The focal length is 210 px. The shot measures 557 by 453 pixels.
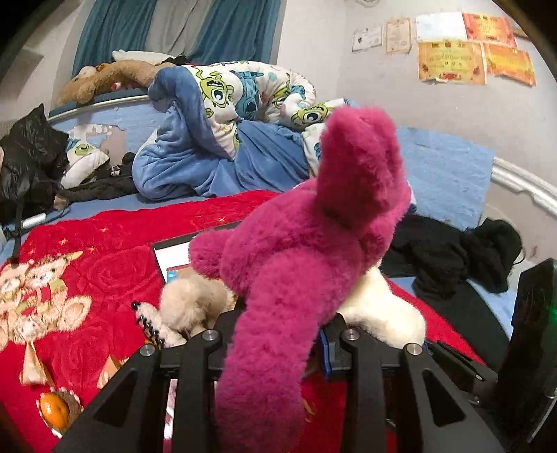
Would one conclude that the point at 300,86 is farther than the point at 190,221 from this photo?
Yes

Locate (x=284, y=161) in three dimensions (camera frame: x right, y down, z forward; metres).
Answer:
(0.022, -0.302, 0.803)

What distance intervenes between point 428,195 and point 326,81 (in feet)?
3.166

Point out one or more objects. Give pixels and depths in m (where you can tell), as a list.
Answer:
- tangerine (52, 413)
- red blanket (104, 265): 0.307 m
- magenta plush rabbit (306, 251): 0.072 m
- small beige plush (193, 301): 0.196 m

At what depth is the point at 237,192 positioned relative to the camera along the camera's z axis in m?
0.705

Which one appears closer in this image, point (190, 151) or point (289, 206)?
point (289, 206)

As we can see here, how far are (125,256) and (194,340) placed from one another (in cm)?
38.8

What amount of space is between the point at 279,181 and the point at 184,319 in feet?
2.228

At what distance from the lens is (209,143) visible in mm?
676

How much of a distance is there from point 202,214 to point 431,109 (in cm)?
101.6

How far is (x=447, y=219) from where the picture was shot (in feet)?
2.206

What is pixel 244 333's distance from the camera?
64 millimetres

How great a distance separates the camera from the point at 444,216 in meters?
0.683

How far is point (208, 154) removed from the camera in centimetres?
72.5

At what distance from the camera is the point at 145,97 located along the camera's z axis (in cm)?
76.9

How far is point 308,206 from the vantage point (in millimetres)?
77

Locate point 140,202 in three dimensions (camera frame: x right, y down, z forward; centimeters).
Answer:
(-49.3, -12.8, 63.8)

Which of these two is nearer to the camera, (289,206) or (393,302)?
(289,206)
